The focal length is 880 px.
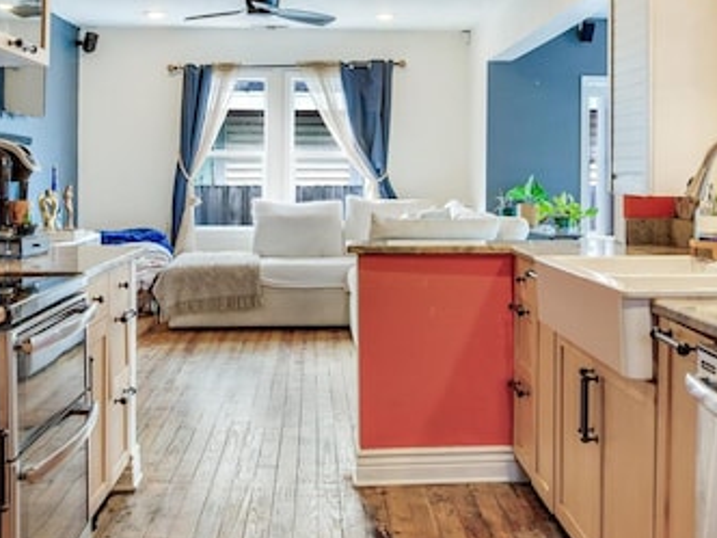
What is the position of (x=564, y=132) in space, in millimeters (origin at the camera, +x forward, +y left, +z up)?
(7202, -1703, 1130)

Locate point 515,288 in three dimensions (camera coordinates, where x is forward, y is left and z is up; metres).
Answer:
(3.25, -0.57, -0.07)

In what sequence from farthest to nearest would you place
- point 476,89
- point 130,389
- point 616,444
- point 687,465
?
point 476,89 > point 130,389 > point 616,444 > point 687,465

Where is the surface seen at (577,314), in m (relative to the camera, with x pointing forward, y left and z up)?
(2.34, -0.58, -0.12)

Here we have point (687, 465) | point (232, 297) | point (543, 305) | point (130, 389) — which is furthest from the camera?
point (232, 297)

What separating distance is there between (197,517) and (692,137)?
214 centimetres

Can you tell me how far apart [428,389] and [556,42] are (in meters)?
4.72

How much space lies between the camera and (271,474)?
346 cm

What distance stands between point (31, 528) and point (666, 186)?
2.28m

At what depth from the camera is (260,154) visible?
814cm

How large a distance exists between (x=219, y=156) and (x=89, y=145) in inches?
46.6

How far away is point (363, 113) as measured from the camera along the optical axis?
7933mm

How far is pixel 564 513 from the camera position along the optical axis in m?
2.72

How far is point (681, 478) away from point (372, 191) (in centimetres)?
627

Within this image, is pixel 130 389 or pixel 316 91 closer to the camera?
pixel 130 389

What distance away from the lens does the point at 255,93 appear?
8.09 metres

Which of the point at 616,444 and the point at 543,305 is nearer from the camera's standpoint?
the point at 616,444

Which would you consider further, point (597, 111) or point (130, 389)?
point (597, 111)

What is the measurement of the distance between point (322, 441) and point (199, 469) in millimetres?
599

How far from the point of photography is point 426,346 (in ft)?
10.8

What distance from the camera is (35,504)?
2.04 metres

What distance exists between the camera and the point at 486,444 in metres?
3.38

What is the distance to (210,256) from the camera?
266 inches
